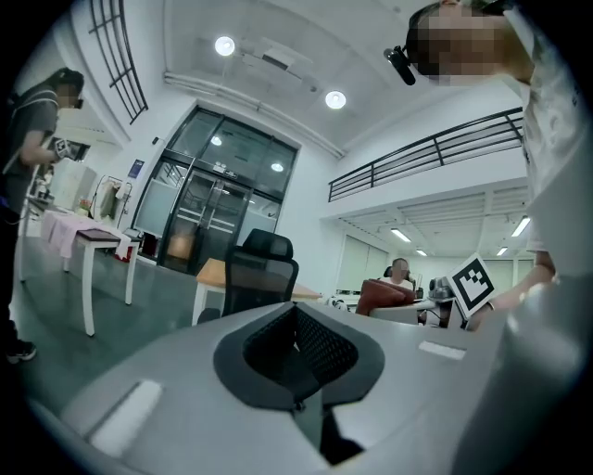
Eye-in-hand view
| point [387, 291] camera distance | 7 in |
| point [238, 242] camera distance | 125 in |
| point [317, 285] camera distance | 147 in |
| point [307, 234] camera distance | 146 in |
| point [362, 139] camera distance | 135 in |
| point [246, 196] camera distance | 130 in |
